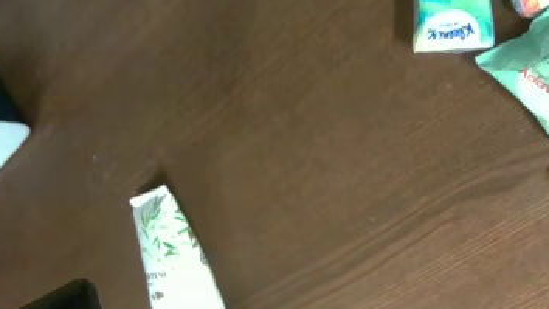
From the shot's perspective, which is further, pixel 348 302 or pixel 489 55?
pixel 348 302

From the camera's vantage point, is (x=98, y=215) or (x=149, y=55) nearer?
(x=149, y=55)

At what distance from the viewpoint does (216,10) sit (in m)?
0.422

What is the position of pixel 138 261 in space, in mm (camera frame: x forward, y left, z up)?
(490, 122, -97)

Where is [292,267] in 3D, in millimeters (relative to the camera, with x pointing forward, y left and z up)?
(417, -16, -91)

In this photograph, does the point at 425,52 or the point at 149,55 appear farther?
the point at 149,55

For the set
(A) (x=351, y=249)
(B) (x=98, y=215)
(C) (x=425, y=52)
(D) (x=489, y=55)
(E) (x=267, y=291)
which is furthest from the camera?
(B) (x=98, y=215)

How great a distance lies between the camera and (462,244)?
13.79 inches

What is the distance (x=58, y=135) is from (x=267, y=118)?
0.747ft

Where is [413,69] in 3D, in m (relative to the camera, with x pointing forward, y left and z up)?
(0.352, -0.100, 0.062)

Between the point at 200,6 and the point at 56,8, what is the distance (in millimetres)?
161

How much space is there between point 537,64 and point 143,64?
12.90 inches

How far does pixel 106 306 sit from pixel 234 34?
0.290 m

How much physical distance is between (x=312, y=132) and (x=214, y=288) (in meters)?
0.157

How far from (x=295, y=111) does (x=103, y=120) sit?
7.71 inches

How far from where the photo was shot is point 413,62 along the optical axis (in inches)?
13.83

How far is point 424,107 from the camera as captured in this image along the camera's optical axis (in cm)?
35.1

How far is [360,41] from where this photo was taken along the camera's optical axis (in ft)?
1.206

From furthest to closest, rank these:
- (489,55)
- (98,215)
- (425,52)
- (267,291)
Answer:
(98,215), (267,291), (425,52), (489,55)

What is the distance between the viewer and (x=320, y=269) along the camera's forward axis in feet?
1.329

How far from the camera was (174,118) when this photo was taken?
453 mm

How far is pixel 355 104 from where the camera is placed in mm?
375

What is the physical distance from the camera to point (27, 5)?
518mm
